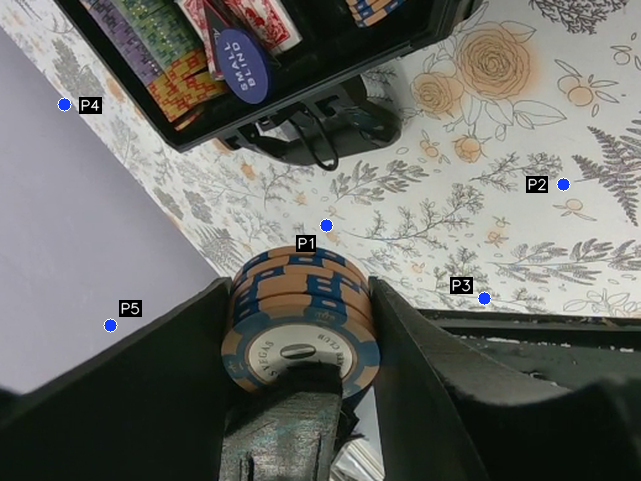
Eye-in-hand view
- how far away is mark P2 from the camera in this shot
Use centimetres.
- 26.4 cm
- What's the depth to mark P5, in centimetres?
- 74.6 cm
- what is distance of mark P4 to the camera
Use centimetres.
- 73.3 cm
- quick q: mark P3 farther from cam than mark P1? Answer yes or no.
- no
